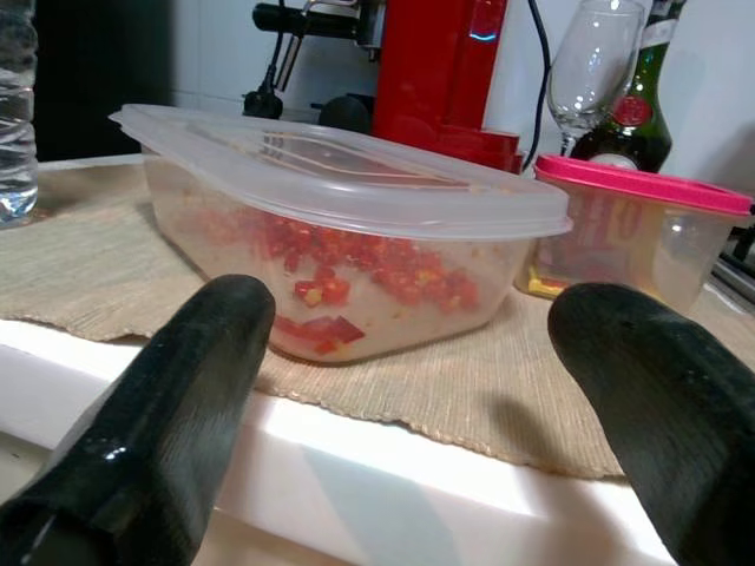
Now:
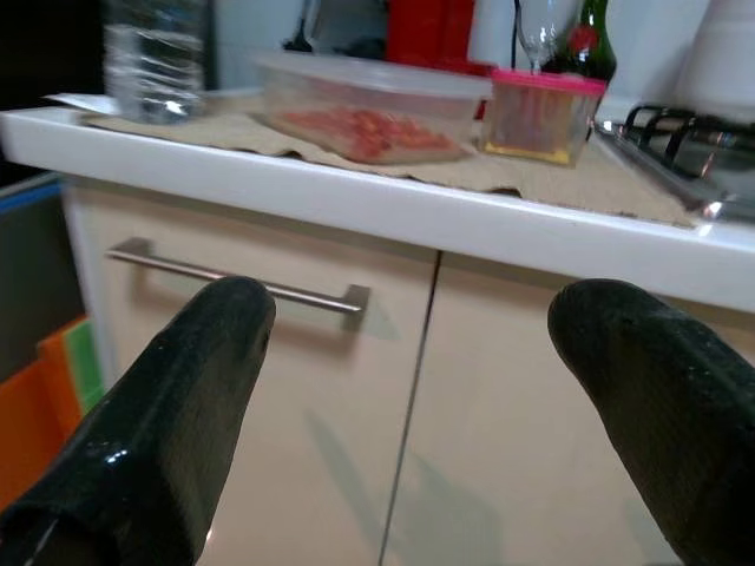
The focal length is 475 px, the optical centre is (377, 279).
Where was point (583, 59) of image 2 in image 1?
[629, 133]
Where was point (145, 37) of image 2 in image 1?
out of view
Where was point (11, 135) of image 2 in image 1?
out of view
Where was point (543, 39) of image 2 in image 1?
[579, 107]
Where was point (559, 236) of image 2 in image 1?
out of view
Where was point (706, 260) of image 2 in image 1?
out of view
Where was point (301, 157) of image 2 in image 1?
hidden
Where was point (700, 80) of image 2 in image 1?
out of view
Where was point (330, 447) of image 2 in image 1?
out of view
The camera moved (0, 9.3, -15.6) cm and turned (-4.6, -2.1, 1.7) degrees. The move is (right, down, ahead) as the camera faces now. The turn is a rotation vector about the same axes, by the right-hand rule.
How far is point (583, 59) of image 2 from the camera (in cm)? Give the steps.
Same point in image 1: (629, 133)
Lens distortion: small
Corrected for the turn = (629, 133) rotated by (4.6, 2.1, -1.7) degrees = (654, 78)
Parallax in x = 654 - 583 = 71 px
Pixels from centre = 654 - 377 = 277 px
Depth = (focal length * move right - pixels from centre * move ahead) / parallax = (475 * 0 - 277 * (-15.6)) / 71 = (0 - (-4321.2)) / 71 = 4321.2 / 71 = 60.9 cm
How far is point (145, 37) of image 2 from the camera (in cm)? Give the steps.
Same point in image 1: out of view, so can't triangulate
Depth by eye: about 33.0 cm
